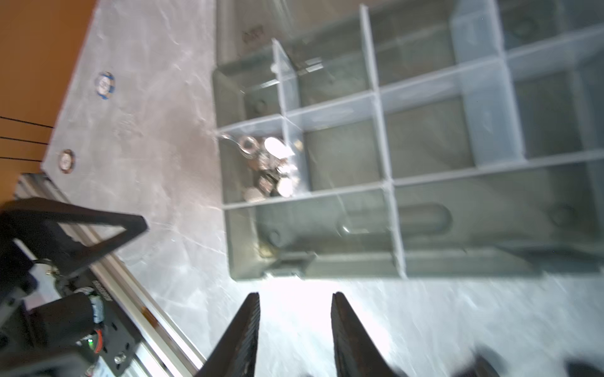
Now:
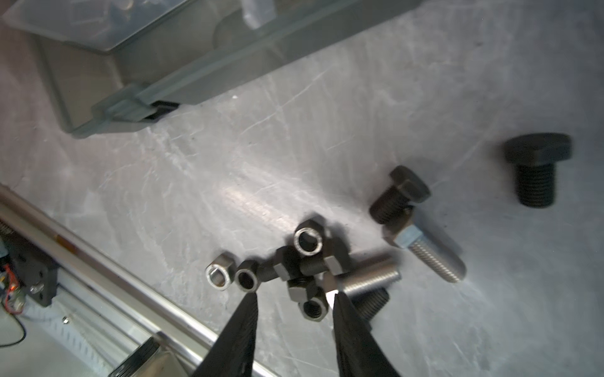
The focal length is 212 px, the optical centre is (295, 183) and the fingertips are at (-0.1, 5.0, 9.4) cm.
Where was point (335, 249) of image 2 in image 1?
out of view
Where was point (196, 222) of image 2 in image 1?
[290, 344]
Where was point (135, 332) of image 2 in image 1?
out of view
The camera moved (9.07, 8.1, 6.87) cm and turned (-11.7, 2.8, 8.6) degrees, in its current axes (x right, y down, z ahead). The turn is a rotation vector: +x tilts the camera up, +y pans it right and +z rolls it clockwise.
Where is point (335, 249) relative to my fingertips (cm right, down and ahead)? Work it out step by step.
In image 1: out of view, so can't triangulate
Estimated depth ≈ 13.9 cm
Right of the camera ≈ 2.6 cm
Down from the camera ≈ 4.1 cm
Offset = (right, down, depth) - fingertips = (2.6, 4.1, 13.9) - (-0.1, 5.0, 9.4) = (2.7, -0.9, 4.5) cm
Between the fingers? no
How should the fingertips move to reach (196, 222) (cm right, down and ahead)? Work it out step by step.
In image 1: (290, 344)
Lens distortion: small
Corrected for the turn = (290, 344) rotated by (11.7, -2.8, -8.6) degrees = (299, 284)
Disparity in x = 299 - 196 = 103 px
Pixels from centre = 299 - 295 = 4 px
Depth = (focal length * move right - pixels from centre * move ahead) / disparity = (212 * 9.07 - 4 * 6.87) / 103 = (1922.84 - 27.48) / 103 = 1895.36 / 103 = 18.4 cm
Right of the camera ≈ -8.5 cm
Down from the camera ≈ 3.2 cm
Offset = (right, down, depth) - fingertips = (-8.5, 3.2, 18.4) - (-0.1, 5.0, 9.4) = (-8.4, -1.8, 9.0) cm
Between the fingers? no
